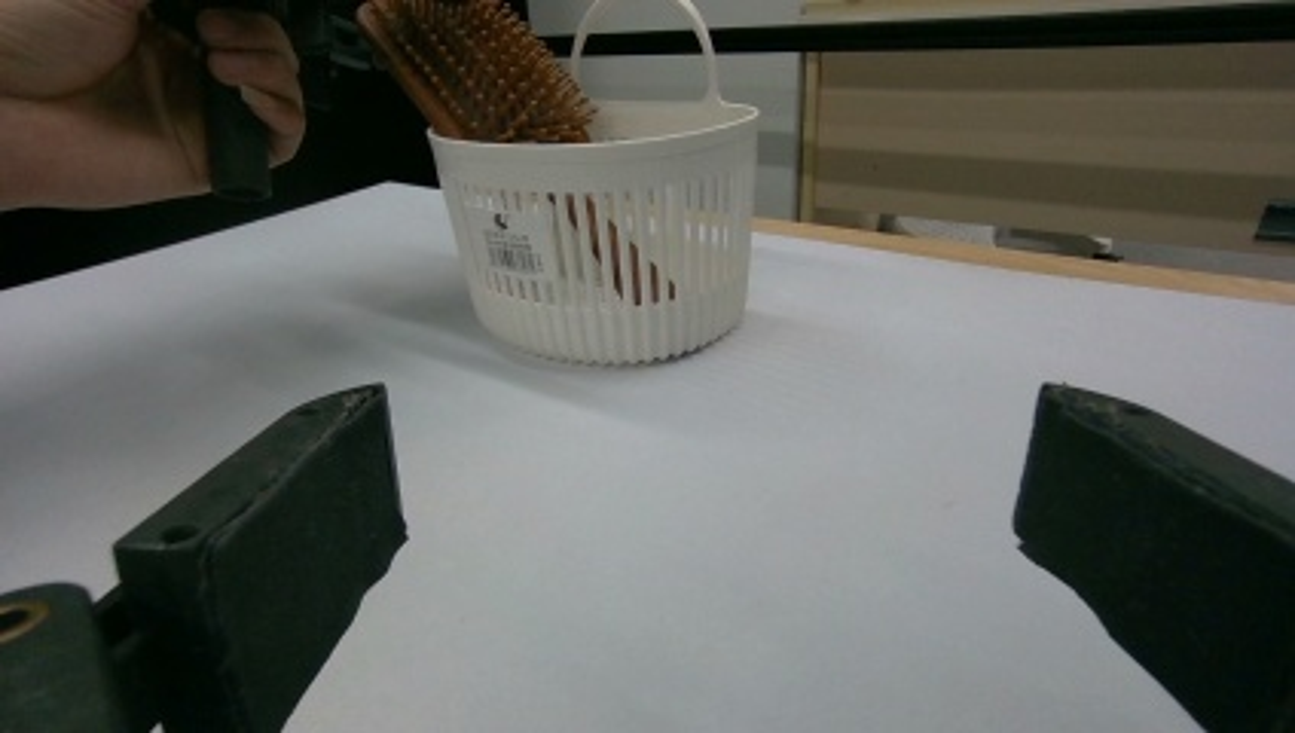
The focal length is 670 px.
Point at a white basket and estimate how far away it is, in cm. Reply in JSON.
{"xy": [606, 221], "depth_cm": 27.1}
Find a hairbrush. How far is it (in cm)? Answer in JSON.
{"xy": [487, 83], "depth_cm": 31.9}
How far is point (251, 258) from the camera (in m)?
0.489
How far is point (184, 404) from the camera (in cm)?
30.3
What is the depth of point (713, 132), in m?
0.267
